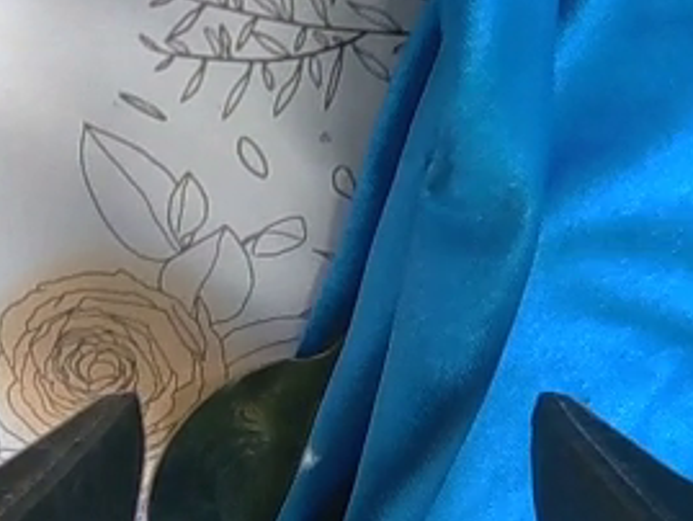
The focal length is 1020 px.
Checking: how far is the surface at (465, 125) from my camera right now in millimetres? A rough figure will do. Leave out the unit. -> 129
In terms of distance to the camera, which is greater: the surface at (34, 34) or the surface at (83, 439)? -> surface at (34, 34)
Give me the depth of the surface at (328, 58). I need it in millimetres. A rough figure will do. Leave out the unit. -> 158
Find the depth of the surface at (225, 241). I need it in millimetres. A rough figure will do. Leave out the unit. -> 169
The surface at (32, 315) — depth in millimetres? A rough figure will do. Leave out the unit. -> 173
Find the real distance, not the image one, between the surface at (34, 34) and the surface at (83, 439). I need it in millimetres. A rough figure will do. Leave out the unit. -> 66
